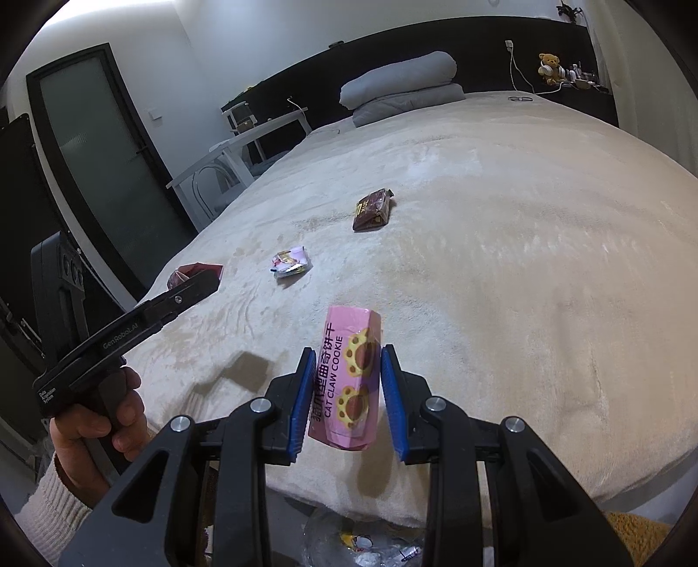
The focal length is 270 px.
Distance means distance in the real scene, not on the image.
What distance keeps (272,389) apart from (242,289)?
1.045 feet

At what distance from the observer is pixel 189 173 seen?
1173 mm

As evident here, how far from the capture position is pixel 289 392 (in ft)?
0.286

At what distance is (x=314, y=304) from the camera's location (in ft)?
0.943

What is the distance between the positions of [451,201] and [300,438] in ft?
1.113

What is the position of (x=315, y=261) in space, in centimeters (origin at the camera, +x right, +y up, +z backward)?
(-3.9, 3.7, -34.5)

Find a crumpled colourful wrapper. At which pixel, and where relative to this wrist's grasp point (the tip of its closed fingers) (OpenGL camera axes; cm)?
(291,263), offset (-6.8, 7.0, -20.0)

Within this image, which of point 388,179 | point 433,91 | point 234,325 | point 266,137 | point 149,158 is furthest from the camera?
point 266,137

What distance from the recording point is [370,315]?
111mm

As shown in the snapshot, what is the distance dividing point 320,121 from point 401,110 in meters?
0.819

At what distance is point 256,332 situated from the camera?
0.992 ft

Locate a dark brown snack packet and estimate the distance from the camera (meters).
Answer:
(372,210), 0.342 meters

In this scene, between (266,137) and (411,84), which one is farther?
(266,137)

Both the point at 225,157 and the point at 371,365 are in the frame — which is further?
the point at 225,157

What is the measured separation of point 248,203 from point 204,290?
2.140ft

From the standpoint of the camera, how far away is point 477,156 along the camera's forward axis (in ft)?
1.348

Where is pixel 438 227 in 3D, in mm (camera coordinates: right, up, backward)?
(109, 73, -296)

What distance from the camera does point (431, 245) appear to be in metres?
0.276

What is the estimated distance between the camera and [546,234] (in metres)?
0.232
